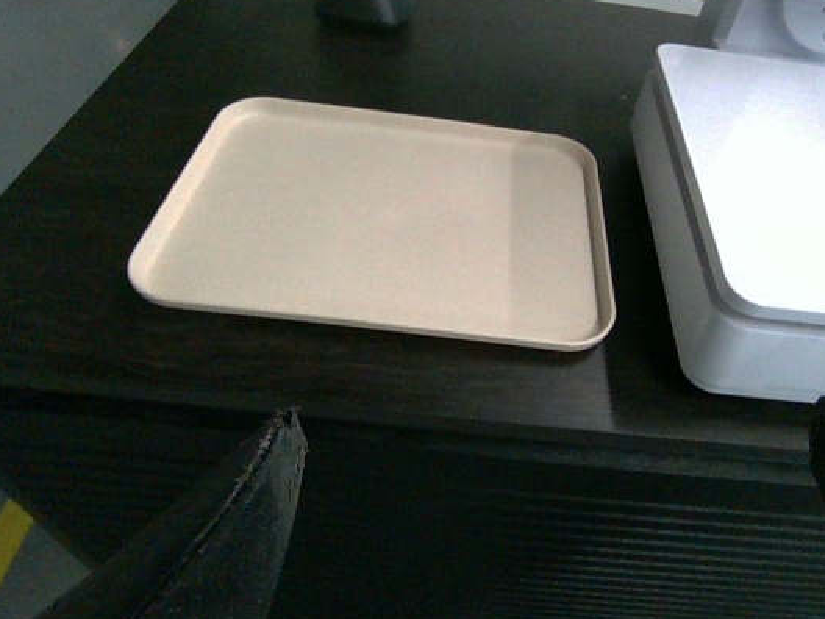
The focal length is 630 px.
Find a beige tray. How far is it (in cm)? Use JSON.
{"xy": [307, 210], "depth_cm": 44.6}
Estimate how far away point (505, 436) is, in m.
0.36
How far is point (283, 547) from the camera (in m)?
0.09
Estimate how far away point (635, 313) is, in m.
0.42
